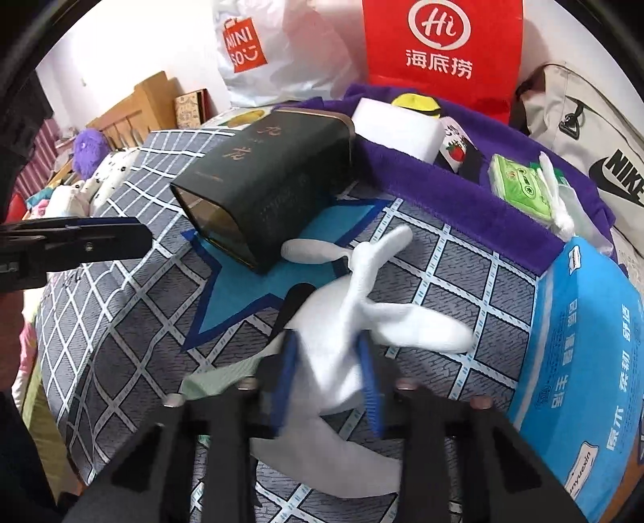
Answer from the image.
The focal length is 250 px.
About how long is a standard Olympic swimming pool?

50 metres

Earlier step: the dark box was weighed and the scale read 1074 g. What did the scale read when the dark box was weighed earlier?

It read 1074 g.

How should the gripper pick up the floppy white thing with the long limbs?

Gently, with a light squeeze.

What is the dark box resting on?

The dark box is resting on the grey patterned cloth, partly over a blue star.

Which one's further back, the point at (399, 129) or the checked bedspread at (133, 306)? Tell me briefly.

It would be the point at (399, 129).

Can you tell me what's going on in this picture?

A gripper with dark jaws is reaching over a soft white object on a patterned grey cloth, with a dark box, a blue packet, purple fabric and several bags around it.

